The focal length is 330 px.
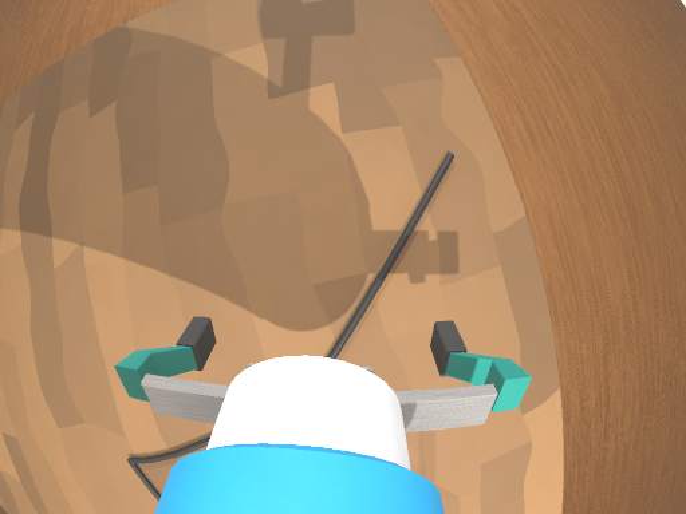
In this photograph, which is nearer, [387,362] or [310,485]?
[310,485]

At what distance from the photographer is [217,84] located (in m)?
0.203

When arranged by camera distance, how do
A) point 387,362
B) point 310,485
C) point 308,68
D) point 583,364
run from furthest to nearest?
point 583,364 > point 308,68 > point 387,362 > point 310,485

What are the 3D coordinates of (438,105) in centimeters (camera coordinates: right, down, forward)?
(6.8, -10.8, 20.7)

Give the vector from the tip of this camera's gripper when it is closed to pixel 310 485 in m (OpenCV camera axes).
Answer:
(0.004, 0.004, -0.098)

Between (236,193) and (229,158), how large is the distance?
0.083 feet

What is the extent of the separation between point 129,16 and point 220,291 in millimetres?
1591

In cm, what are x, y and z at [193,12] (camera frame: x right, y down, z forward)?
(-13.4, -22.0, 21.2)

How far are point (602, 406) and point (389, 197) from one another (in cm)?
125.1

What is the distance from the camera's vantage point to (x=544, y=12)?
3.326ft

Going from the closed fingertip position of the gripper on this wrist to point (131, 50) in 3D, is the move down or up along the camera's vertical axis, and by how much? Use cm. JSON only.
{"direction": "up", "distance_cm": 22.1}

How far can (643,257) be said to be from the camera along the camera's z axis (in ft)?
2.934

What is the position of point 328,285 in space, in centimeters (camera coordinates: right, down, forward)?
(-0.8, 1.7, 19.0)

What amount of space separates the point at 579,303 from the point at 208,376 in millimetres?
1101

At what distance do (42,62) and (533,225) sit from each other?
2.285m

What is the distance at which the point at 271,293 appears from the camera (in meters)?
0.189

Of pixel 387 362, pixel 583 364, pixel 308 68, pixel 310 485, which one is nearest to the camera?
pixel 310 485

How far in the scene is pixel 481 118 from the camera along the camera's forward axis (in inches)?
8.15

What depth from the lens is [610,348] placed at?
85.1 cm

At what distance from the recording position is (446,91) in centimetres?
20.8

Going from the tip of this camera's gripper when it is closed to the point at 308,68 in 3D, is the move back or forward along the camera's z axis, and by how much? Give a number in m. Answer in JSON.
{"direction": "forward", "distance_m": 0.063}

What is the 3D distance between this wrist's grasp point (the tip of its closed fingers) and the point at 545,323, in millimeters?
159

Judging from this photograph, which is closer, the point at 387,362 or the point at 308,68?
the point at 387,362

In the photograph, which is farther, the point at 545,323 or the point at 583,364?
the point at 583,364

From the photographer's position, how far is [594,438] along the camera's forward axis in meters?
0.812

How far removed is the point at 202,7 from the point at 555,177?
3.579 ft

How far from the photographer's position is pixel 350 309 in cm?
18.9
